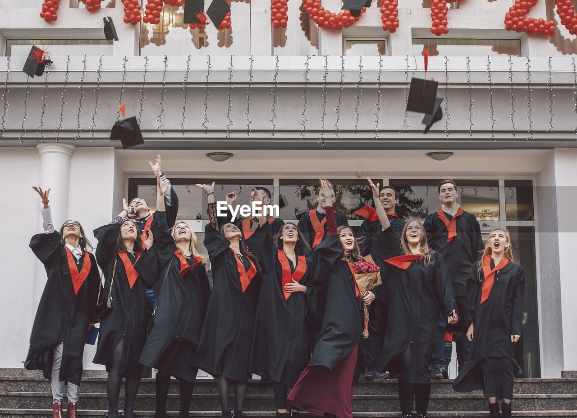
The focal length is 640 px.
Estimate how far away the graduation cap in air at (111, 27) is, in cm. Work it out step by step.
Endpoints: (107, 16), (114, 40)
True span ≈ 29.3 cm
Span in pixels = √((114 - 107)² + (40 - 16)²) = 25 px
Depth = focal length × true span / span in pixels = 640 × 29.3 / 25 = 750.1 cm
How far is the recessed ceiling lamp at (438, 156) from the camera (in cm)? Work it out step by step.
Endpoints: (426, 154), (453, 154)
True span ≈ 34.9 cm
Span in pixels = 453 - 426 = 27 px
Depth = focal length × true span / span in pixels = 640 × 34.9 / 27 = 827.3 cm
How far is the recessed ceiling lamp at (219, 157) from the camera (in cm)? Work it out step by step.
Endpoints: (206, 155), (232, 155)
True span ≈ 34.0 cm
Span in pixels = 232 - 206 = 26 px
Depth = focal length × true span / span in pixels = 640 × 34.0 / 26 = 836.9 cm
